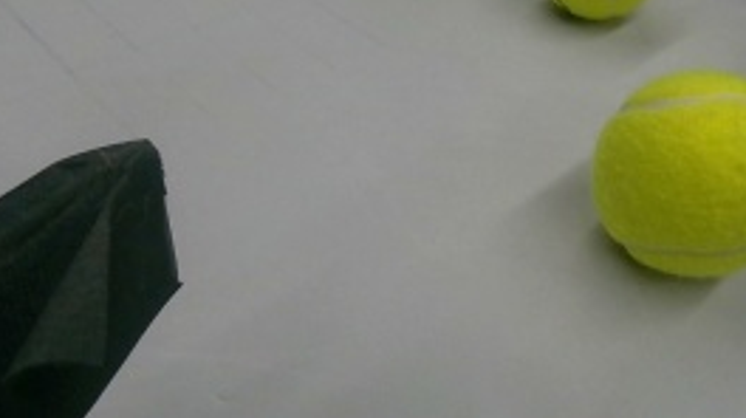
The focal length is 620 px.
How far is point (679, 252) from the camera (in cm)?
18.8
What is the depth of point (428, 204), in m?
0.231
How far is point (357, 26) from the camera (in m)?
0.316
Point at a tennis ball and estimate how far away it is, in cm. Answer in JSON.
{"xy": [702, 136], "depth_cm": 17.9}
